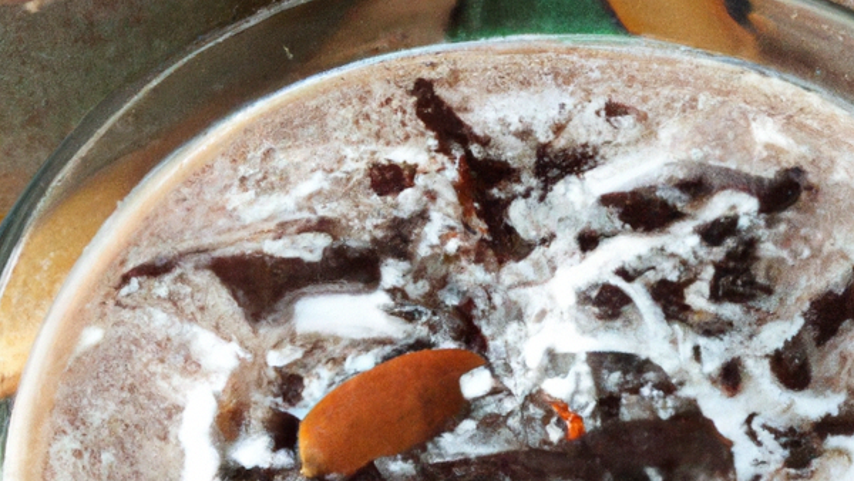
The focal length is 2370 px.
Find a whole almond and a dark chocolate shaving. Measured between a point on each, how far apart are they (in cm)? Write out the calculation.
Whole almond: pixel (385, 410), depth ≈ 27.3 cm
Dark chocolate shaving: pixel (592, 458), depth ≈ 27.2 cm
Difference in the image plane ≈ 2.4 cm
Depth difference = 27.3 - 27.2 = 0.1 cm
Distance = sqrt(difference in the image plane^2 + depth difference^2) = sqrt(2.4^2 + 0.1^2) = 2.4 cm
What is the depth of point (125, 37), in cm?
34.3
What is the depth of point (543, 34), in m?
0.322
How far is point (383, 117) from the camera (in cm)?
31.2
